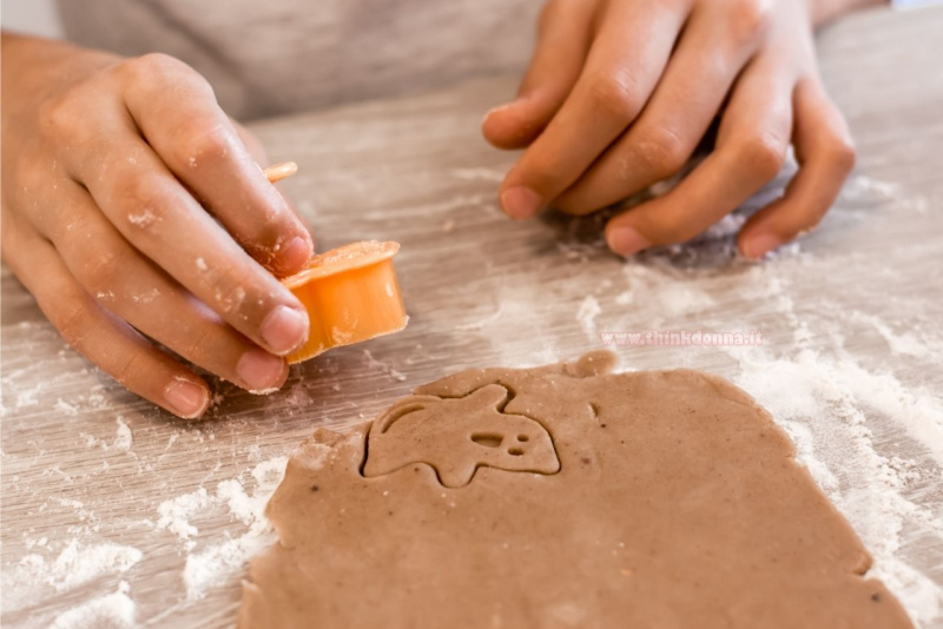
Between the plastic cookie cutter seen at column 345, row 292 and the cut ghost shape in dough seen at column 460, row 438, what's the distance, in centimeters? 5.4 centimeters
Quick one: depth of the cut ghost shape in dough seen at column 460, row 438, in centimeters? 32.6 centimeters
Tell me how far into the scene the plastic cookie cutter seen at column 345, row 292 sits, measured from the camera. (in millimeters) 332 millimeters
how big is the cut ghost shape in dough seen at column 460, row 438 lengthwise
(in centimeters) 5.3 centimeters
